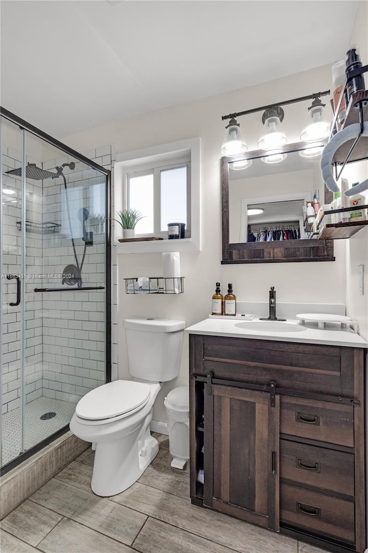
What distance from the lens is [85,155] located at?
2424 mm

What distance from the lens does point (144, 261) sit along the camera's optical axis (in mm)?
2178

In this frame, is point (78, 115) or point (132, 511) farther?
point (78, 115)

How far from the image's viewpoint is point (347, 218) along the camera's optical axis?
1.14 meters

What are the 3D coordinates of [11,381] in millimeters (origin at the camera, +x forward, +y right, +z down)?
(1658, -1052, 636)

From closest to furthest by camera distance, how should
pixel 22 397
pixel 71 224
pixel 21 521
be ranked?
pixel 21 521
pixel 22 397
pixel 71 224

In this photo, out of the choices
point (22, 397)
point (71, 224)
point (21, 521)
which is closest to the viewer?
point (21, 521)

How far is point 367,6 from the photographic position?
45.5 inches

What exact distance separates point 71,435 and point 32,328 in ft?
2.52

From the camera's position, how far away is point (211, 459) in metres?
1.37

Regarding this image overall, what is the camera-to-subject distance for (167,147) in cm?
206

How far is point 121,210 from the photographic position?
2.32m

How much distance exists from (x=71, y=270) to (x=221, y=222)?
1197mm

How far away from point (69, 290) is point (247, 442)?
1578 millimetres

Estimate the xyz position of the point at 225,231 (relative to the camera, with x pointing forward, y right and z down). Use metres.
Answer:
(1.88, 0.28, -0.31)

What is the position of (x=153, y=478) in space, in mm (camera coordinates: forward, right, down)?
(1633, -181, 1212)

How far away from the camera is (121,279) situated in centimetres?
227

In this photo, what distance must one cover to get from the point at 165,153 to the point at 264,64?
0.84 m

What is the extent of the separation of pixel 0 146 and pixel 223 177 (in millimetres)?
1358

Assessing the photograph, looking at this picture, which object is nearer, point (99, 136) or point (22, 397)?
point (22, 397)

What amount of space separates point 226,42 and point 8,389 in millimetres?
2385

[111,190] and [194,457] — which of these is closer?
[194,457]

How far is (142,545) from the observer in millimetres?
1227
